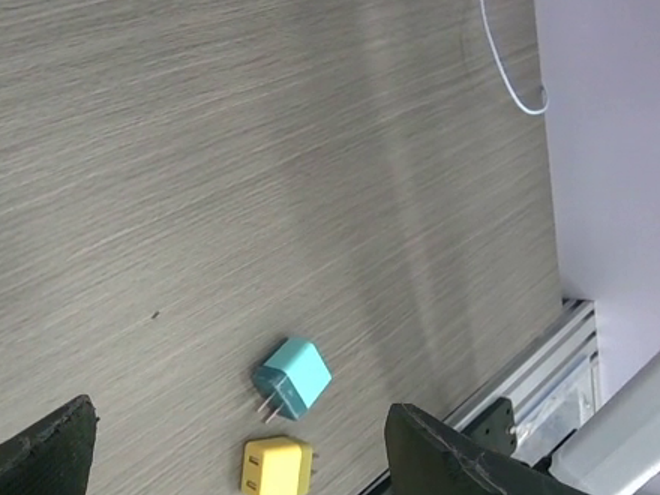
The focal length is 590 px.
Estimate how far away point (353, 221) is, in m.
0.46
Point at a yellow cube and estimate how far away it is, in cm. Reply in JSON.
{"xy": [275, 471], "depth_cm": 41.0}
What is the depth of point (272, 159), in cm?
40.2
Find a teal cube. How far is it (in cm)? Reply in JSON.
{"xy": [294, 378], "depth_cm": 40.7}
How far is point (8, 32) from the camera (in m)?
0.29
